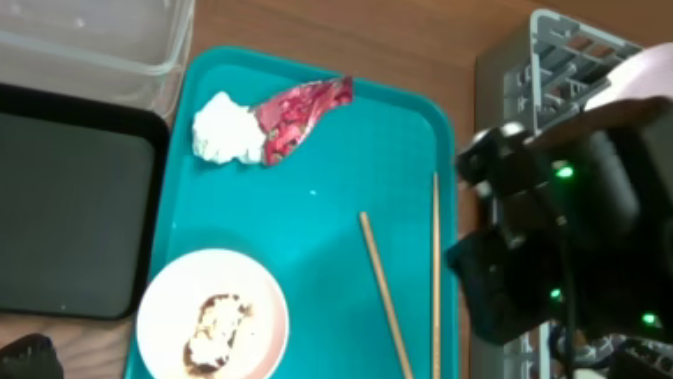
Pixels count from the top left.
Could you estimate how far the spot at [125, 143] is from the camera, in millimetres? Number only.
527
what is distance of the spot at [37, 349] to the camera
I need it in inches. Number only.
3.5
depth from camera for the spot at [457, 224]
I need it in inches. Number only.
24.5
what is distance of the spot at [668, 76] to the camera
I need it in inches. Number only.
26.2
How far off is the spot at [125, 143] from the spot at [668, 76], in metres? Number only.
0.610
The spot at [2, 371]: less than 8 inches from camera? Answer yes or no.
Yes.
